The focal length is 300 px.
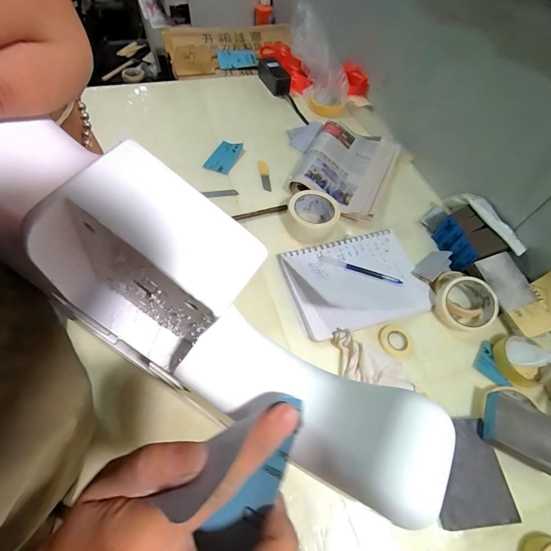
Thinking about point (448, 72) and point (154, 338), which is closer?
point (154, 338)

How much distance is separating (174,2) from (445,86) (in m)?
1.277

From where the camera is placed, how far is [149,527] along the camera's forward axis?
116mm

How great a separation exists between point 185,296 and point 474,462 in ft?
1.626

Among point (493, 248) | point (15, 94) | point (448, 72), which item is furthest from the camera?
point (448, 72)

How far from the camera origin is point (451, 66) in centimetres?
74.9

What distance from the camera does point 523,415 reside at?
0.413 m

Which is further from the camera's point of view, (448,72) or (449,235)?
(448,72)

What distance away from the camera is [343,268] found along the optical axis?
1.814 feet

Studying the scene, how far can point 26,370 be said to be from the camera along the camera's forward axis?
0.565ft

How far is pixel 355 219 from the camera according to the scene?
626 millimetres

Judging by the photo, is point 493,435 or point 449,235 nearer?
point 493,435

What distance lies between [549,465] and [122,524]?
1.677 ft

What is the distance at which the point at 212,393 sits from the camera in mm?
143

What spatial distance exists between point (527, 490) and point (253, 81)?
3.680 ft

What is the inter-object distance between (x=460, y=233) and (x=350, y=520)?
1.587 feet

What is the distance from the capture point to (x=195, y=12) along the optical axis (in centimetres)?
134.0

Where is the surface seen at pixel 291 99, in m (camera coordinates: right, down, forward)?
(0.045, -0.499, 0.857)

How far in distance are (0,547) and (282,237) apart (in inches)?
21.06

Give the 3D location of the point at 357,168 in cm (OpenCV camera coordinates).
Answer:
(19.0, -24.9, 70.6)

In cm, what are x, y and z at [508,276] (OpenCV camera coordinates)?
(40.5, 0.2, 52.6)

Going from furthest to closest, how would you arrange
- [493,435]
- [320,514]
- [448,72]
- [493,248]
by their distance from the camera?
[448,72] → [493,248] → [493,435] → [320,514]

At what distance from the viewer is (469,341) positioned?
1.639 ft
